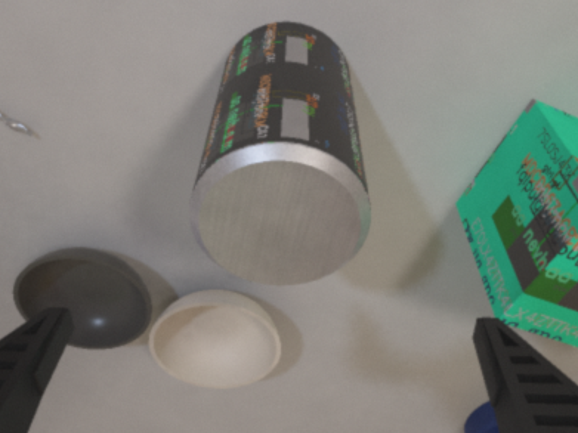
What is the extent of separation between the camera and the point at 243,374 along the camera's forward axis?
42.3cm

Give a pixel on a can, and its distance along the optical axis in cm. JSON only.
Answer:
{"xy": [283, 161], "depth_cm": 19.4}

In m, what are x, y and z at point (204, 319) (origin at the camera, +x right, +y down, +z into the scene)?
(-0.059, 0.072, 0.419)

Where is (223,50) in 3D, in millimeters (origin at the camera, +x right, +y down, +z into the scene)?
(-33, -85, 298)

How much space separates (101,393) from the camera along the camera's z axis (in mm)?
481

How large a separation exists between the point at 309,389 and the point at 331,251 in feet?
0.930

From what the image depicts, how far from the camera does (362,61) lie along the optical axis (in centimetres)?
30.0

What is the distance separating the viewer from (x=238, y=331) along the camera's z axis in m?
0.426

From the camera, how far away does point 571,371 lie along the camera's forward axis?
1.493ft

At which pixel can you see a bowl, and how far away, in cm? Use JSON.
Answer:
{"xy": [215, 340], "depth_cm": 43.1}

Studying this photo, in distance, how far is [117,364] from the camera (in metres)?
0.457

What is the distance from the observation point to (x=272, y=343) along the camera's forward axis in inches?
16.02

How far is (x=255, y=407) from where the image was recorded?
0.489m
